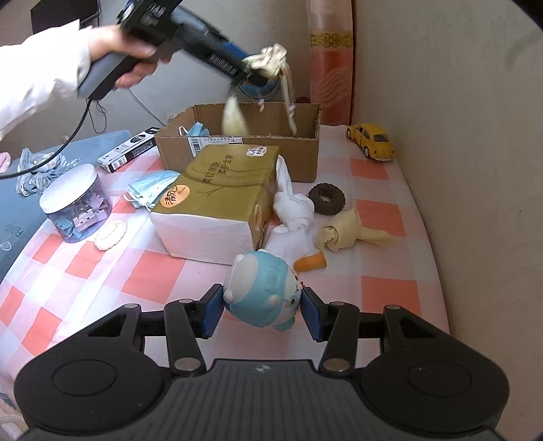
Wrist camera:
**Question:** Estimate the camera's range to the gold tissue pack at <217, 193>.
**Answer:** 21 centimeters

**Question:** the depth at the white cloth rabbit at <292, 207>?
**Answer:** 24 centimeters

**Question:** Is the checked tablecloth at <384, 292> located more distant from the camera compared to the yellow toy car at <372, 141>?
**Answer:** nope

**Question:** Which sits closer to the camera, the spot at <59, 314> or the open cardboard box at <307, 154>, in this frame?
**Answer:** the spot at <59, 314>

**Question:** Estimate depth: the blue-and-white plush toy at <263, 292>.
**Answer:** 12 centimeters

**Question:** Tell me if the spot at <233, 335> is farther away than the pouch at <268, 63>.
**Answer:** nope

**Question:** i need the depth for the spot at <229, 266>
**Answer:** 23 centimeters

